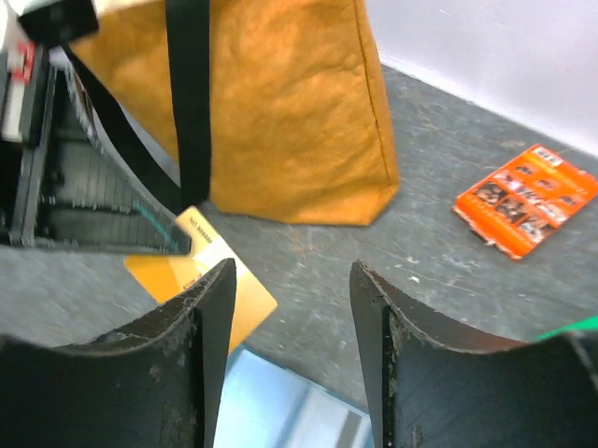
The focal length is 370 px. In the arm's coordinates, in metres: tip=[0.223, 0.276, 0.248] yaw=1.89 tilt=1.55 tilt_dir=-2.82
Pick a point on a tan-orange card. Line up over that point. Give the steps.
Tan-orange card: pixel (164, 275)
Going straight down, the gripper lands at: (297, 399)
Offset right in the picture ≈ -0.075 m
Offset up in the picture ≈ 0.030 m
Picture right, in the arm's axes = (cos(yaw), sin(yaw)) = (cos(1.89), sin(1.89)) = (-0.314, 0.949)
Picture up, in the arm's axes = (-sin(yaw), cos(yaw)) = (-0.949, -0.314)
Move = offset right × picture right + offset up × picture up = -0.075 × (-0.314, 0.949) + 0.030 × (-0.949, -0.314) = (-0.005, -0.081) m
Goal = tip + move = (0.223, 0.276) + (-0.005, -0.081) = (0.218, 0.195) m
Length of the move = √((-0.005)² + (-0.081)²) = 0.081 m
Lined up before the move (within 0.02 m)? 0.081 ≥ 0.02, so no
